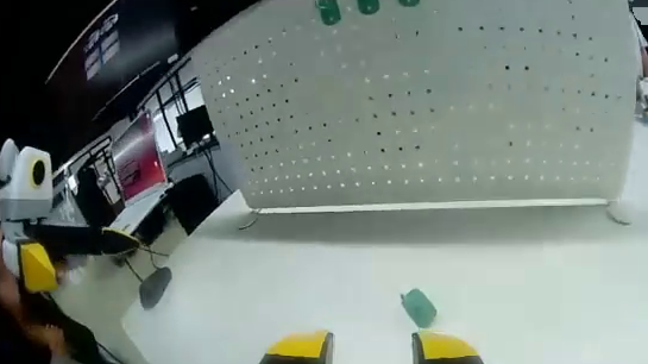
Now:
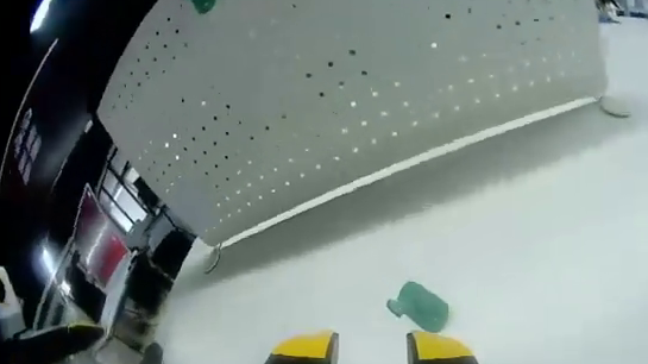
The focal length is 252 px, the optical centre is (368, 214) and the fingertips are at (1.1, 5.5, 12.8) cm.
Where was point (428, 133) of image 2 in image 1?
[463, 189]
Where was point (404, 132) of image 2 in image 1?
[447, 182]
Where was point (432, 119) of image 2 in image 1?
[470, 180]
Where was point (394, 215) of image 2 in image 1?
[419, 239]
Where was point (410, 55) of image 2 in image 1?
[472, 128]
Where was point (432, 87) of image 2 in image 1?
[479, 156]
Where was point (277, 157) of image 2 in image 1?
[344, 163]
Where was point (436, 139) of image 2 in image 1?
[468, 195]
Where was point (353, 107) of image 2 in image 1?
[416, 150]
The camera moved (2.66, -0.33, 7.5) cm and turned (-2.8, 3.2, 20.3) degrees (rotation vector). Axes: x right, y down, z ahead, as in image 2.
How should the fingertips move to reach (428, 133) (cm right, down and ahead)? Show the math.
Same point in image 1: (463, 189)
Lens distortion: too large to triangulate
Estimated depth ≈ 27.3 cm
Right of the camera ≈ 6.9 cm
Down from the camera ≈ -9.3 cm
From the fingertips = (right, down, depth) − fingertips = (6.9, -9.3, 27.3) − (1.1, 5.5, 12.8) = (5.8, -14.8, 14.5) cm
Between the fingers? no
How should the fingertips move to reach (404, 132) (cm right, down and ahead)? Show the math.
Same point in image 1: (447, 182)
Lens distortion: too large to triangulate
Estimated depth ≈ 27.3 cm
Right of the camera ≈ 4.1 cm
Down from the camera ≈ -9.3 cm
From the fingertips = (right, down, depth) − fingertips = (4.1, -9.3, 27.3) − (1.1, 5.5, 12.8) = (3.0, -14.8, 14.5) cm
Between the fingers? no
